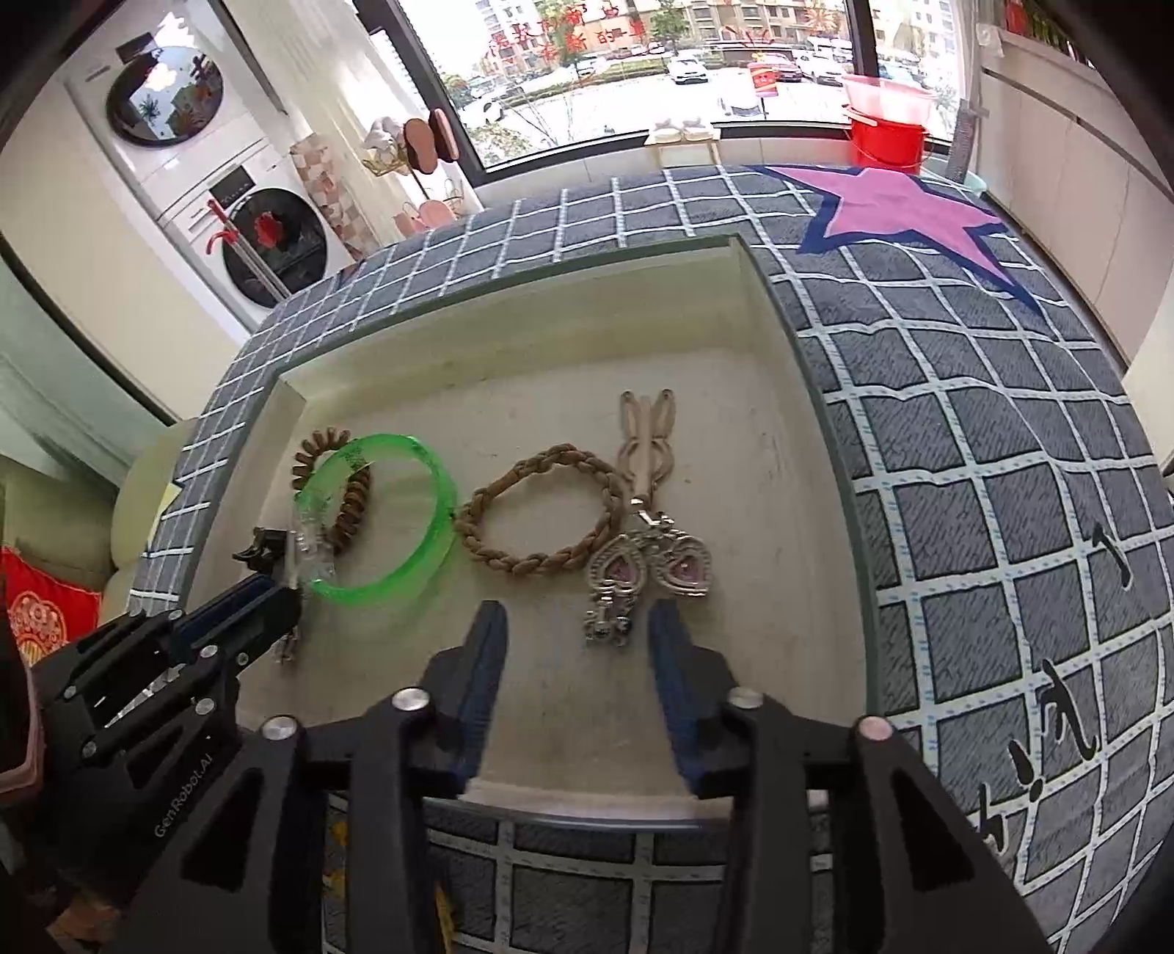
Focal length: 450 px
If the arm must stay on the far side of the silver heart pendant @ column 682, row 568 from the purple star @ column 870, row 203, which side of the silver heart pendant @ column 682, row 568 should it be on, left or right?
left
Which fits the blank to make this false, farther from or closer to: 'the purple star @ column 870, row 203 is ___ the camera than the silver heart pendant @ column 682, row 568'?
closer to
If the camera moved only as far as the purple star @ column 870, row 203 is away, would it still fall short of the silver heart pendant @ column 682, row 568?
no
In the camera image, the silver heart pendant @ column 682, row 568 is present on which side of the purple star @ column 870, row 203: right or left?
left
